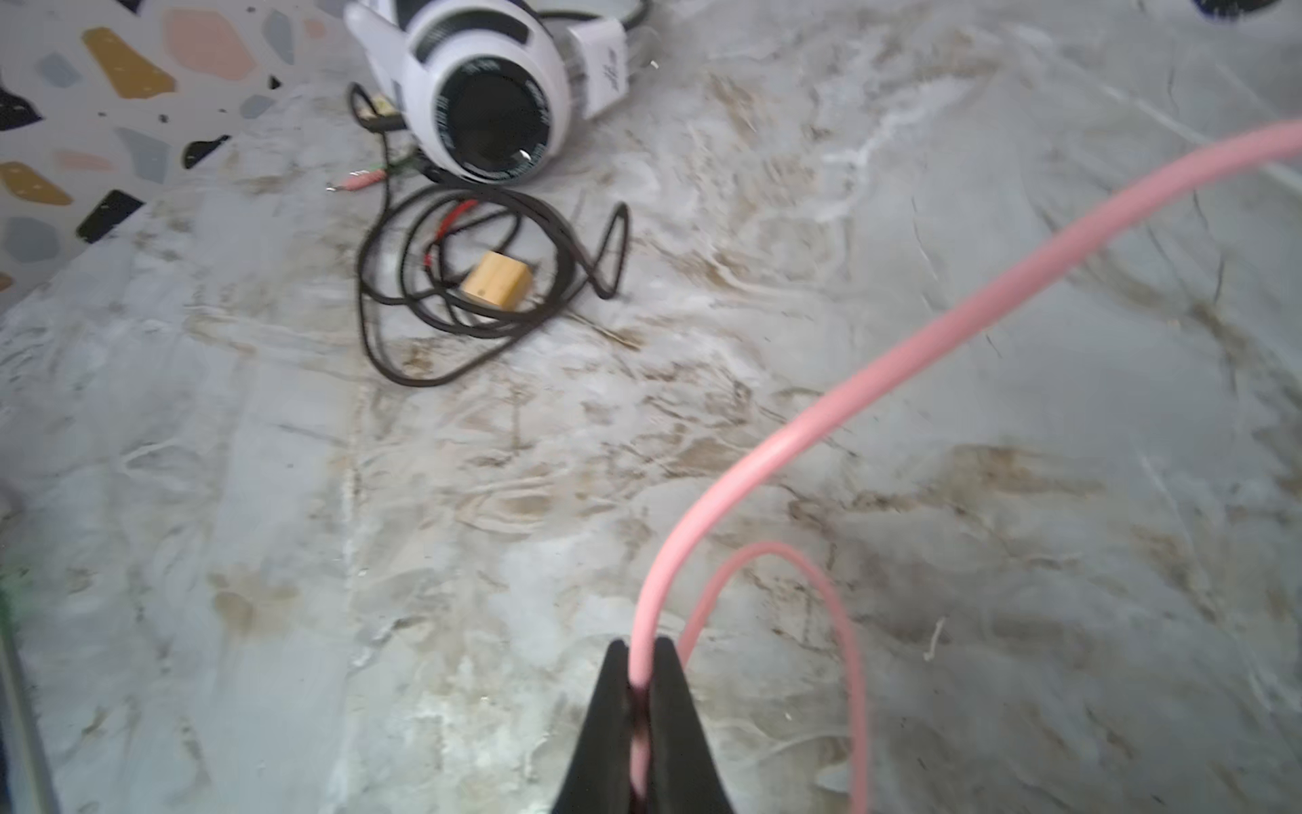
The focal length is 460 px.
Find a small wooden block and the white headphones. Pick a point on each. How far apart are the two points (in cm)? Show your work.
Small wooden block: pixel (496, 282), depth: about 27.1 cm
White headphones: pixel (485, 106), depth: about 26.0 cm
Gap in the image plane: about 9.1 cm
Depth gap = 27.1 - 26.0 = 1.1 cm
Distance = sqrt(gap in the image plane^2 + depth gap^2) = sqrt(9.1^2 + 1.1^2) = 9.2 cm
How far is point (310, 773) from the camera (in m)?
0.198
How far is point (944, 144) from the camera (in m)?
0.275
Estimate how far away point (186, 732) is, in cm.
21.3
